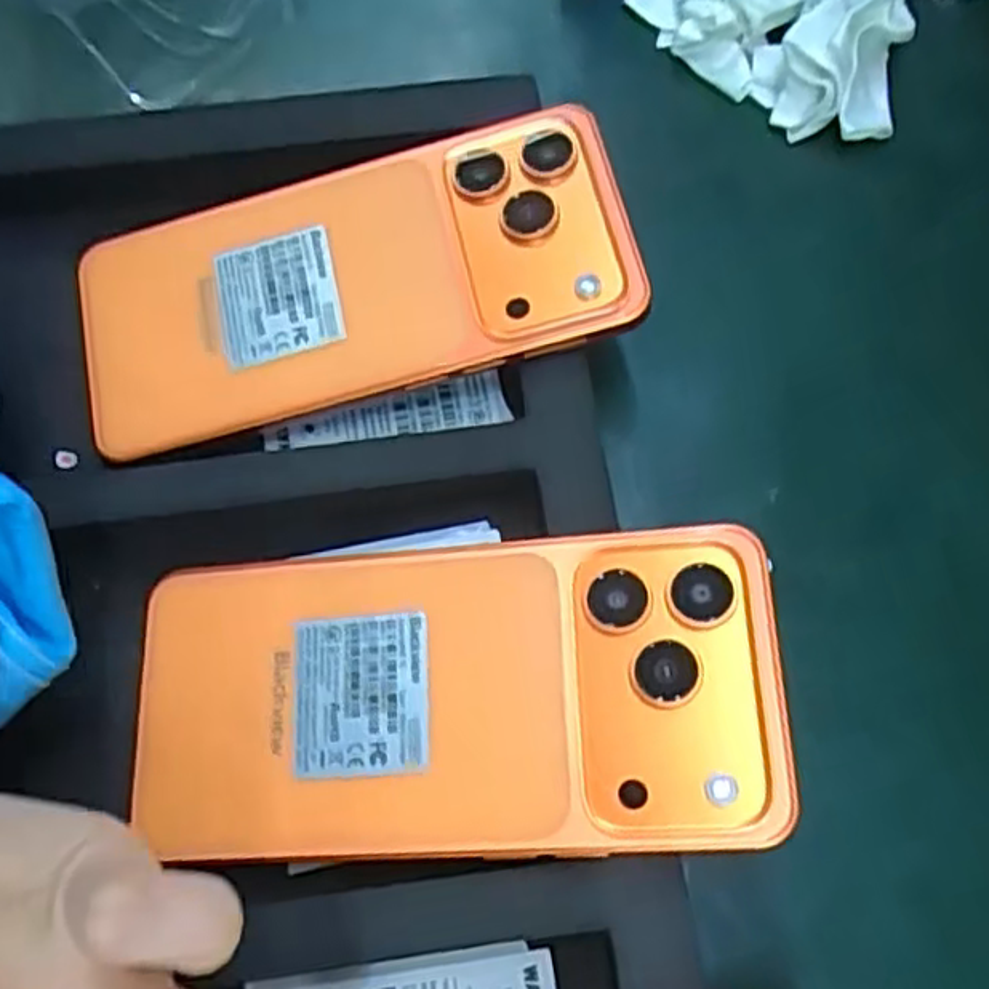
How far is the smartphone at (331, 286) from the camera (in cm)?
28.5
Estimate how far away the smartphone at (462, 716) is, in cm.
24.3
